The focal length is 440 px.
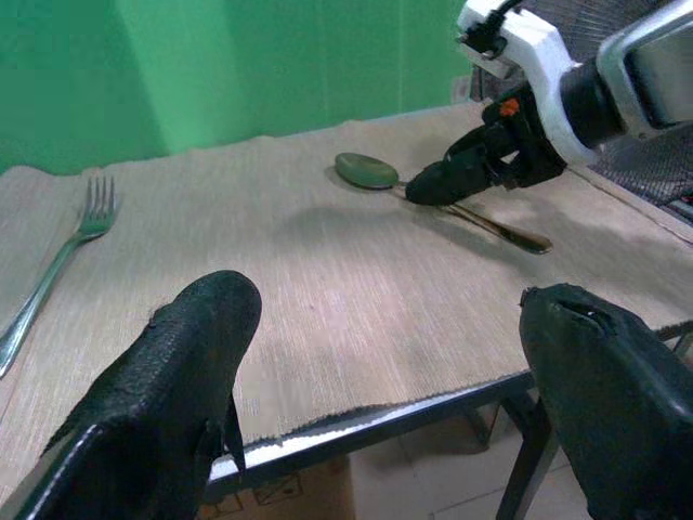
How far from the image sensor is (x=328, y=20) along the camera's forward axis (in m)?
0.40

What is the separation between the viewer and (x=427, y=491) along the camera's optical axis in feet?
2.67

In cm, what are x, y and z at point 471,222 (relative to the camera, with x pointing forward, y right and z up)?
(32.0, 8.8, 2.8)

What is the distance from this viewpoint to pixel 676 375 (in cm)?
6.3

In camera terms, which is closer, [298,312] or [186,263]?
[298,312]

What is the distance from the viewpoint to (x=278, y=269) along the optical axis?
28.9cm

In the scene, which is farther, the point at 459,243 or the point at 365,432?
the point at 459,243

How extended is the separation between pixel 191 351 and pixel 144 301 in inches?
8.94

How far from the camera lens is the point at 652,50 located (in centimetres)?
19.3

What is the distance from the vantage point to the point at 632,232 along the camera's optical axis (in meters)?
0.30

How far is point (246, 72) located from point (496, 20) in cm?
25.7

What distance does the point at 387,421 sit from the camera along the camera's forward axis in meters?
0.21

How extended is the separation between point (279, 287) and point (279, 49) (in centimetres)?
24.7

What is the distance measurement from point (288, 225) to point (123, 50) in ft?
0.69

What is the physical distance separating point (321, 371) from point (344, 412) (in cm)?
2.6

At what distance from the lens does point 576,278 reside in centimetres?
27.2

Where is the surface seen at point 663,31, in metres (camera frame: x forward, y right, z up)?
(0.189, 0.135, 0.099)

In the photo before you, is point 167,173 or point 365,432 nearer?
point 365,432

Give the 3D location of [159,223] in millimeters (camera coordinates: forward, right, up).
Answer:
(336, -145, 28)

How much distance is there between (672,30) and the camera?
0.611ft

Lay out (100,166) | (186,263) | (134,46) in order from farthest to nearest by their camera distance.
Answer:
1. (100,166)
2. (134,46)
3. (186,263)

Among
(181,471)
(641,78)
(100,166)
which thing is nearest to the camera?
(181,471)

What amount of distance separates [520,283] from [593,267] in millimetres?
52
